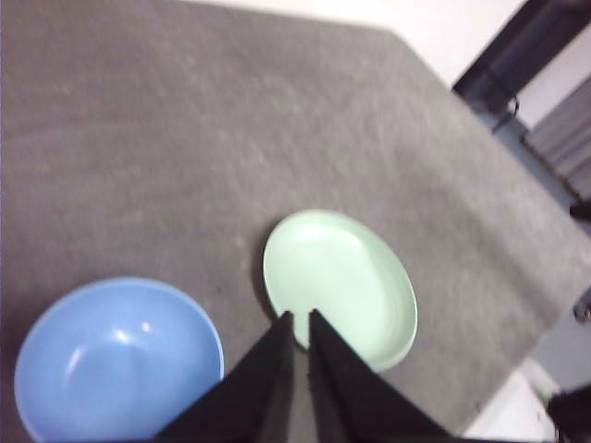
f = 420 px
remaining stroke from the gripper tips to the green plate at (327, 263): 14.1 inches.
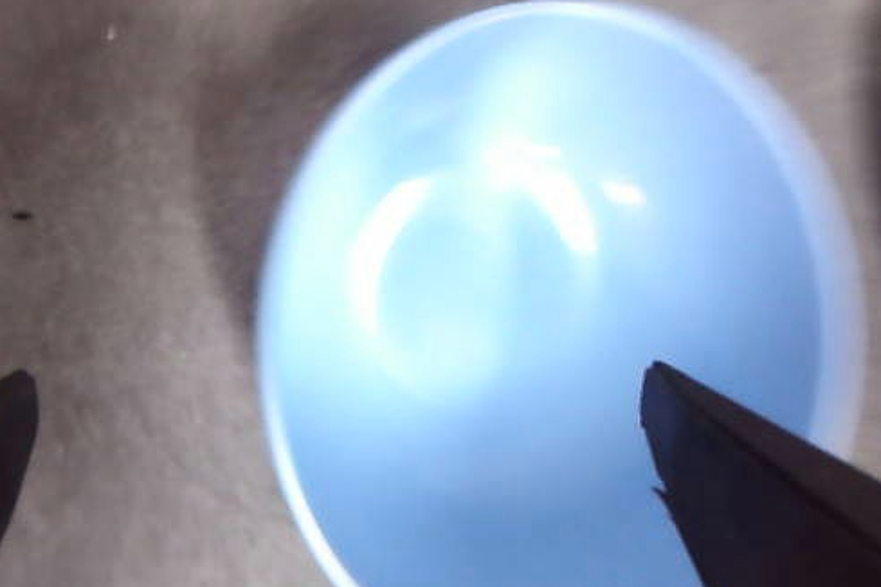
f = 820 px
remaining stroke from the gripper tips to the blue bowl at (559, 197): 3.8 inches.
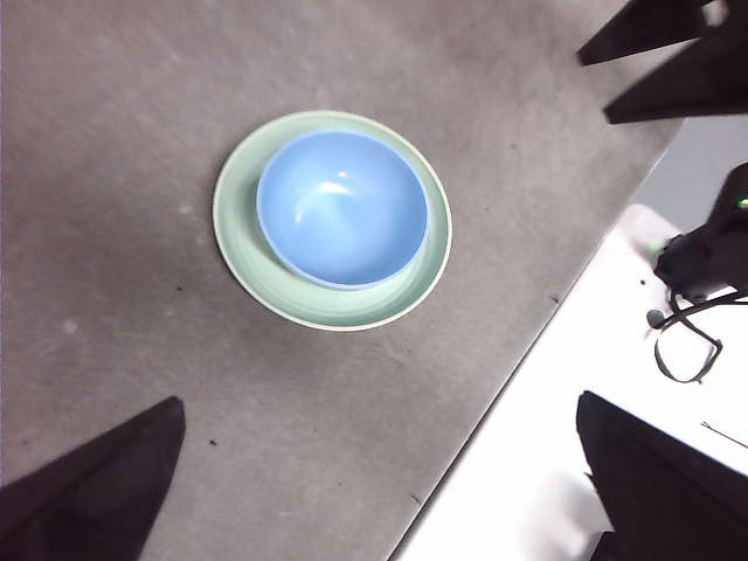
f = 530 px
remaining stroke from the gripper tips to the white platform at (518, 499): 9.2 inches.
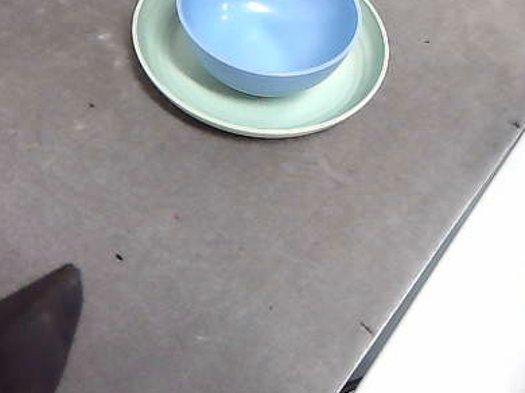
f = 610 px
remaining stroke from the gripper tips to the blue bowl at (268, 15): 15.8 inches.
